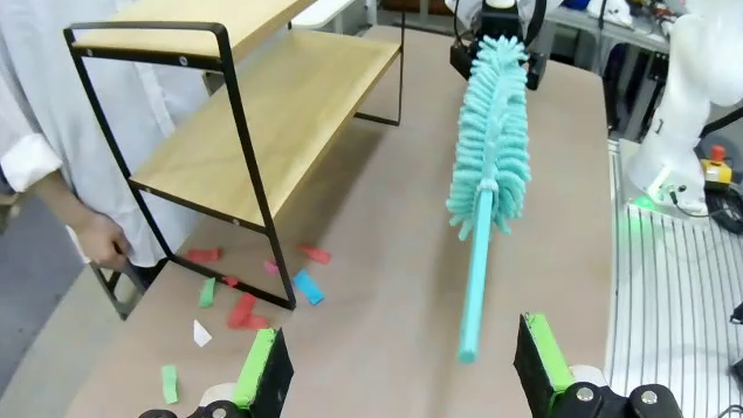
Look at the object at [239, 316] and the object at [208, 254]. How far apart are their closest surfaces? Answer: 0.078 metres
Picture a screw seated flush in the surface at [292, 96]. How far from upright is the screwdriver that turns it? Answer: 0°
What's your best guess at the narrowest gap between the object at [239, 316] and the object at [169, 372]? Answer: 0.088 metres
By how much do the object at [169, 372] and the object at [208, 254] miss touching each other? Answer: 0.160 metres
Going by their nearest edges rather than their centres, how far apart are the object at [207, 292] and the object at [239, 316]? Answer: 0.033 metres
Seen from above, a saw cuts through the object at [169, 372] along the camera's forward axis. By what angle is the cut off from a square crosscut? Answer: 72°
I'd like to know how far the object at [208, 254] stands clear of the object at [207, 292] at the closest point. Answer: 0.035 metres
